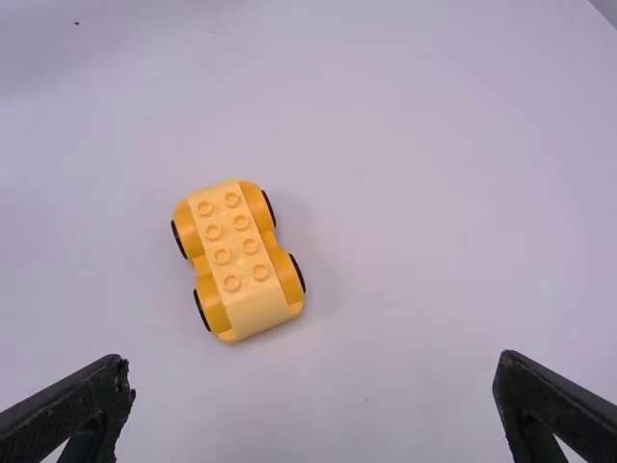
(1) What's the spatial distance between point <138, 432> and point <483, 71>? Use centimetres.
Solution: 37.2 centimetres
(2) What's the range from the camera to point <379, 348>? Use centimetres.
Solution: 22.7 centimetres
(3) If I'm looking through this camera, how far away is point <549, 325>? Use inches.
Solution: 9.4 inches
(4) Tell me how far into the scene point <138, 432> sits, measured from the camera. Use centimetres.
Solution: 20.3 centimetres
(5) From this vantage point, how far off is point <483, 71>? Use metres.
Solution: 0.328 metres
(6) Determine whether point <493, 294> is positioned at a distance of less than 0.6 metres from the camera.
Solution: yep
